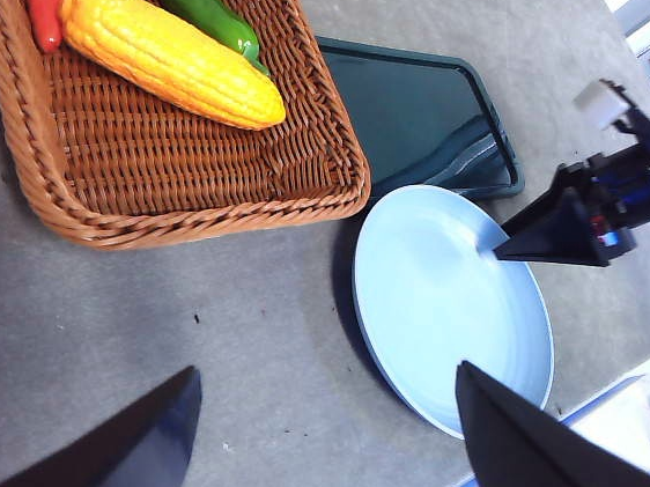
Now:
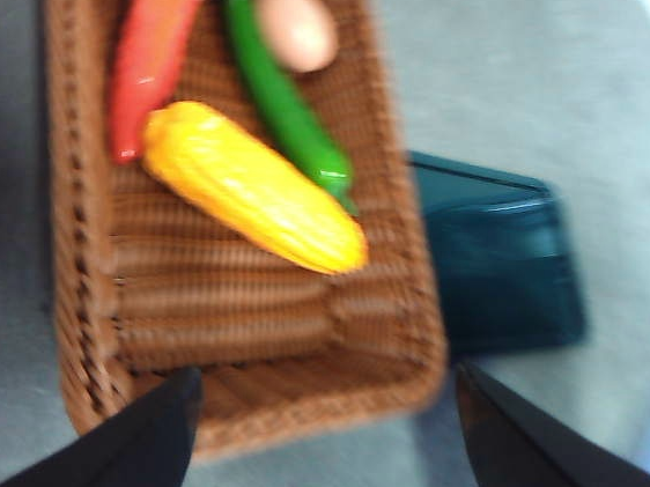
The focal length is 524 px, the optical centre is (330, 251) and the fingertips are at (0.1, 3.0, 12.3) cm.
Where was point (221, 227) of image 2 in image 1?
[153, 99]
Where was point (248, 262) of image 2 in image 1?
[184, 130]
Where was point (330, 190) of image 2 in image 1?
[241, 52]
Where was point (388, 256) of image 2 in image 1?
[308, 106]
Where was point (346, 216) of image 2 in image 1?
[262, 75]
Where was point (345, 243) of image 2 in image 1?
[265, 95]
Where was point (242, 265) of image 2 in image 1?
[180, 133]
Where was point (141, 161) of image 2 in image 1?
[64, 38]
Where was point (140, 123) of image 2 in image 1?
[57, 7]
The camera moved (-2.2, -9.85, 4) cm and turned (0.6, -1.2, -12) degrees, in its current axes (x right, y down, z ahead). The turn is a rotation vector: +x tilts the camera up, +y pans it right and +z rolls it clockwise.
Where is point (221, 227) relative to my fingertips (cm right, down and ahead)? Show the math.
Match in image 1: (153, 99)
Lens distortion: small
Corrected for the turn = (153, 99) rotated by (-0.6, 1.2, 12) degrees = (200, 74)
Parallax in y = 74 − 227 = -153 px
Pixels from centre = 74 − 251 = -177 px
Depth = (focal length × move down − pixels from centre × move ahead) ÷ parallax = (524 × (-9.85) − (-177) × 4) ÷ (-153) = (-5161.4 − (-708)) ÷ (-153) = -4453.4 ÷ (-153) = 29.1 cm
Right of the camera = (x − centre x) × depth ÷ focal length = (221 − 330) × 29.1 ÷ 524 = -6.1 cm
Down from the camera = (y − centre y) × depth ÷ focal length = (227 − 251) × 29.1 ÷ 524 = -1.3 cm
From the fingertips = (right, down, depth) − fingertips = (-6.1, -1.3, 29.1) − (0.1, 3.0, 12.3) = (-6.2, -4.3, 16.8) cm
Between the fingers? no
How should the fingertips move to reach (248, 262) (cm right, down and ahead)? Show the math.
Match in image 1: (184, 130)
Lens distortion: small
Corrected for the turn = (184, 130) rotated by (-0.6, 1.2, 12) degrees = (224, 110)
Parallax in y = 110 − 262 = -152 px
Pixels from centre = 110 − 251 = -141 px
Depth = (focal length × move down − pixels from centre × move ahead) ÷ parallax = (524 × (-9.85) − (-141) × 4) ÷ (-152) = (-5161.4 − (-564)) ÷ (-152) = -4597.4 ÷ (-152) = 30.2 cm
Right of the camera = (x − centre x) × depth ÷ focal length = (248 − 330) × 30.2 ÷ 524 = -4.7 cm
Down from the camera = (y − centre y) × depth ÷ focal length = (262 − 251) × 30.2 ÷ 524 = 0.6 cm
From the fingertips = (right, down, depth) − fingertips = (-4.7, 0.6, 30.2) − (0.1, 3.0, 12.3) = (-4.8, -2.4, 17.9) cm
Between the fingers? no
